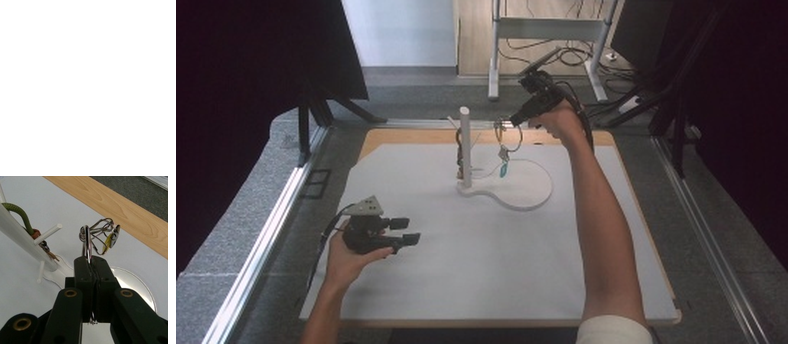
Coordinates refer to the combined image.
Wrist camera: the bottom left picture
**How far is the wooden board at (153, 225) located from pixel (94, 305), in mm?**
341 mm

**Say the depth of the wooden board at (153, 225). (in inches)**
14.5 in

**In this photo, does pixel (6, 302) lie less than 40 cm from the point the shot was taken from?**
yes

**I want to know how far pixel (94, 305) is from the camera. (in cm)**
8.6 cm

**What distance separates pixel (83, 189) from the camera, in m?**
0.417 m

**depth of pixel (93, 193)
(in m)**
0.409 m

